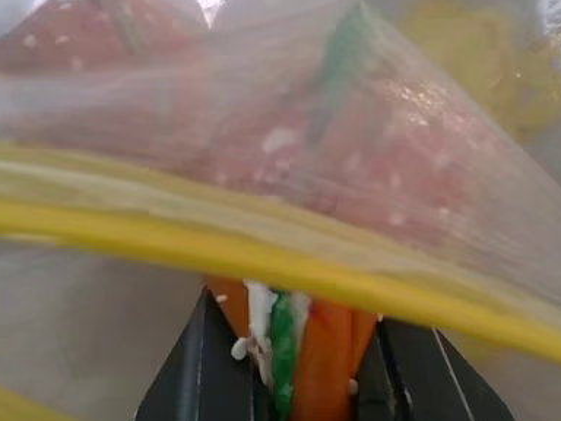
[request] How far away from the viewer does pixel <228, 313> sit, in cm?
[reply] 7.2 cm.
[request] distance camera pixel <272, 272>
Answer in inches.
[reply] 2.9 in.
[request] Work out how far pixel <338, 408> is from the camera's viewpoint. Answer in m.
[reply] 0.070 m.
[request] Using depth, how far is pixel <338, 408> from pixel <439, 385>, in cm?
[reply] 1.2 cm.
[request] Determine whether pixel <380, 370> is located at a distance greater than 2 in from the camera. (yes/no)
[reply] Yes.
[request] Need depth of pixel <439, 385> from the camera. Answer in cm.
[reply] 7.0 cm.
